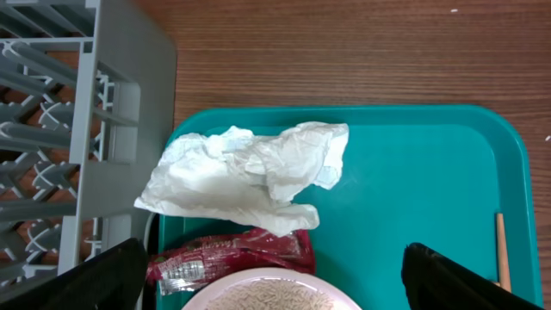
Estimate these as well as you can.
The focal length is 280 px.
camera to point (65,292) distance pls
A: 60 millimeters B: 101 millimeters C: 36 millimeters D: 21 millimeters

A

camera to point (15,232) distance pls
A: 1133 millimeters B: 254 millimeters C: 536 millimeters

B

camera to point (222,80) distance pls
A: 136 millimeters B: 191 millimeters C: 375 millimeters D: 268 millimeters

D

camera to point (506,293) distance pls
A: 62 millimeters B: 29 millimeters

A

camera to point (302,88) distance pls
A: 170 millimeters B: 262 millimeters C: 401 millimeters D: 616 millimeters

B

camera to point (80,158) distance pls
A: 263 millimeters B: 157 millimeters

B

Tell me the distance from the viewpoint to point (89,271).
A: 36 millimeters B: 10 millimeters C: 69 millimeters D: 19 millimeters

C

